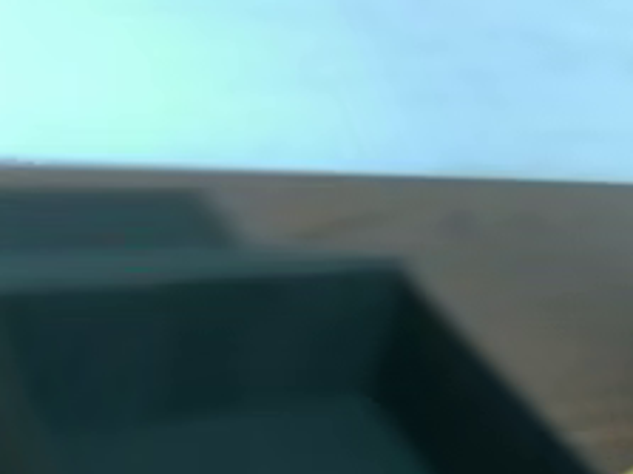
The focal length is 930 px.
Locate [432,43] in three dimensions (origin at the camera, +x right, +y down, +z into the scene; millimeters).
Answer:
(97, -157, 763)

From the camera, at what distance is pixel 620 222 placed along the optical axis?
0.812m

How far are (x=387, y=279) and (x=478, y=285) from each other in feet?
0.638

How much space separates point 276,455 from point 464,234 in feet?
1.047

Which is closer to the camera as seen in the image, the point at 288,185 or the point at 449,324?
the point at 449,324

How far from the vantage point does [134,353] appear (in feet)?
1.372

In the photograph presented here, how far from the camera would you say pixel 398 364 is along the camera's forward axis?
473mm

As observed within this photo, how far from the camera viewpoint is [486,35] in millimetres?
780

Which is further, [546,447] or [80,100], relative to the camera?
[80,100]

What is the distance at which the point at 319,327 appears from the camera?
0.458 m

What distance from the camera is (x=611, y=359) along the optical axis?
0.590m

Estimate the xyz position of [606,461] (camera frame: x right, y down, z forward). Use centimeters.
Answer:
(16.0, 12.5, 48.9)

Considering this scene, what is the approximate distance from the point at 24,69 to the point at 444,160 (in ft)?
1.129

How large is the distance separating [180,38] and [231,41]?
3.6cm

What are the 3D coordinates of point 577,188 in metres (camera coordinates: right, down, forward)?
(0.250, -0.048, 0.865)

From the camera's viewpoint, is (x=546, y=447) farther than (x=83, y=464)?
No

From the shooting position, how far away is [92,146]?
69.1cm

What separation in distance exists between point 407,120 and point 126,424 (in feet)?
1.409

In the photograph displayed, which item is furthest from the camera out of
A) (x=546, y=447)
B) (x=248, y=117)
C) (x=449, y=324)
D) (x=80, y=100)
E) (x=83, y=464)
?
(x=248, y=117)

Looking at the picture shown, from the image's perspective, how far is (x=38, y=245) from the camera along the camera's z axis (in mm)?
554

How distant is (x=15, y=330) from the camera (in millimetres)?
386

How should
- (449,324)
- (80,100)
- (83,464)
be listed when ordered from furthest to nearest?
(80,100) → (449,324) → (83,464)

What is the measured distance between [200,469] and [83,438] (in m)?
0.050
